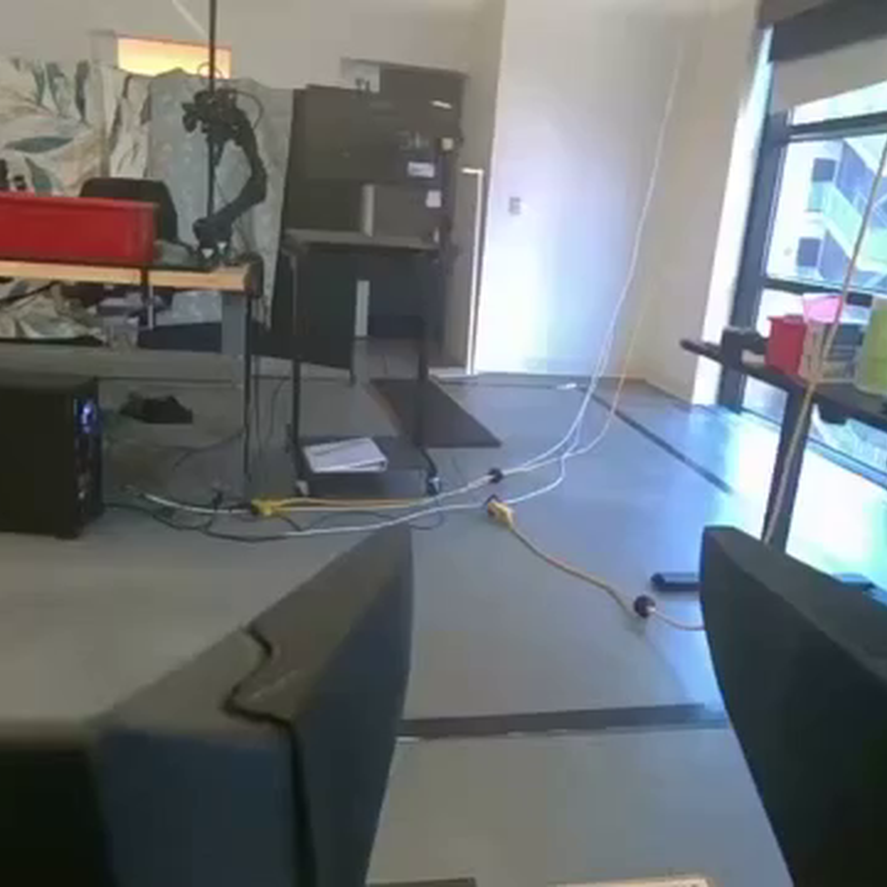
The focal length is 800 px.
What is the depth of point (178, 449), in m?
3.04
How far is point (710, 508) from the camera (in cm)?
350.6
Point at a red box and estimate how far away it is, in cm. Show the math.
Pixel: (16, 225)
Endpoints: (52, 258), (55, 197)
Apparent span = √((55 - 52)² + (258 - 197)²) = 61 px
Physical span ≈ 19.4 cm
Depth = focal length × physical span / apparent span = 800 × 19.4 / 61 = 254.4 cm
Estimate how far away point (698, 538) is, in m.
3.15
